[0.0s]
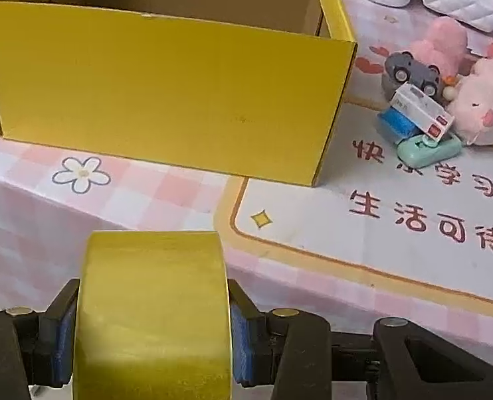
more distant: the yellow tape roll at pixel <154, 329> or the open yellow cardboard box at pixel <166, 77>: The open yellow cardboard box
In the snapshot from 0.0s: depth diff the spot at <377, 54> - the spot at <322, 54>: 25.3 centimeters
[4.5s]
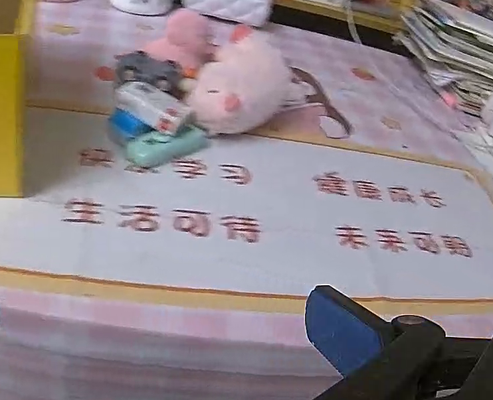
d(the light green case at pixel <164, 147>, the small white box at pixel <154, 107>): 3.2 centimeters
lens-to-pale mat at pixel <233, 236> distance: 34.2 centimeters
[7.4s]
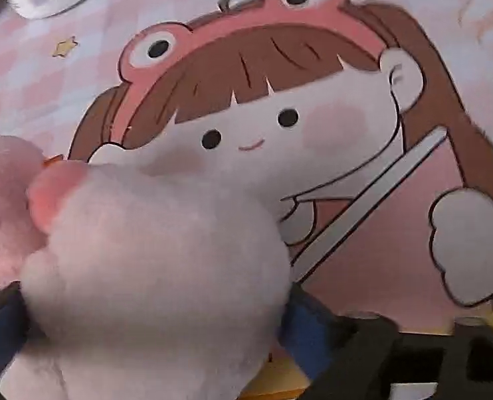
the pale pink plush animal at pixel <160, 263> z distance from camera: 11.1 centimeters
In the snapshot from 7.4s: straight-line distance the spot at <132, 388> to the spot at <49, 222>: 4.5 centimeters
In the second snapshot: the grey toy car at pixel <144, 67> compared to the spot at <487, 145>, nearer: The grey toy car at pixel <144, 67>
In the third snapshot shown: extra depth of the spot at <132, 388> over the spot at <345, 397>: 3.9 centimeters
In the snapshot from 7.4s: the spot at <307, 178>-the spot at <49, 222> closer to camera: The spot at <49, 222>
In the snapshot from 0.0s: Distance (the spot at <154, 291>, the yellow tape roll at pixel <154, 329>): 1.1 centimeters
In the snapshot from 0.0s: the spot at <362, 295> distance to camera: 30.4 centimeters
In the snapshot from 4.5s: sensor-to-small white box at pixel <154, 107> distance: 37.4 centimeters
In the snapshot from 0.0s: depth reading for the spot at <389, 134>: 42.7 centimeters
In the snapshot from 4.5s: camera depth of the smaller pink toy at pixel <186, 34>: 43.8 centimeters
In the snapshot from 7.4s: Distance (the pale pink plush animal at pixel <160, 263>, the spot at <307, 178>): 10.8 centimeters
